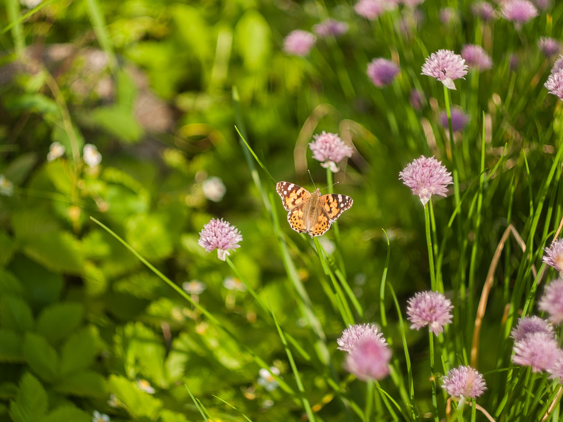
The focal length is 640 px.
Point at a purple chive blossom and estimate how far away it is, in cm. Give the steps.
Pixel: (359, 336)
Endpoints: (336, 341), (381, 332)
Size in pixels = √((381 − 336)² + (341 − 332)²) = 46 px
Actual size ≈ 2.9 cm
Depth = focal length × actual size / size in pixels = 640 × 2.9 / 46 = 40.3 cm
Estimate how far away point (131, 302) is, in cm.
65.3
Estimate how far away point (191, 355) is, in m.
0.579
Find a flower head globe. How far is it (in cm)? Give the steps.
Pixel: (426, 178)
Endpoints: (400, 172), (452, 184)
Size in pixels = √((452 − 400)² + (184 − 172)²) = 53 px
Actual size ≈ 3.5 cm
Depth = focal length × actual size / size in pixels = 640 × 3.5 / 53 = 42.3 cm
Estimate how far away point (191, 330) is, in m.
0.596
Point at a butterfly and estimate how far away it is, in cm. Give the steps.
Pixel: (311, 207)
Endpoints: (281, 200), (339, 215)
Size in pixels = √((339 − 281)² + (215 − 200)²) = 60 px
Actual size ≈ 4.8 cm
Depth = focal length × actual size / size in pixels = 640 × 4.8 / 60 = 51.2 cm
